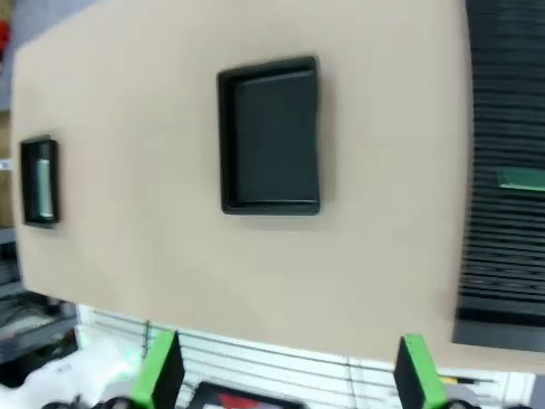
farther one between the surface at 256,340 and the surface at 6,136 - The surface at 6,136.
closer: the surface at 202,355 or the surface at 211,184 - The surface at 211,184.
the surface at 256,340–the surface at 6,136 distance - 75.0 in.
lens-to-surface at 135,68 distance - 24.1 in.
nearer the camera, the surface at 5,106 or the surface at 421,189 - The surface at 421,189.
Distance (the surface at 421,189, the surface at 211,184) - 11.3 in.
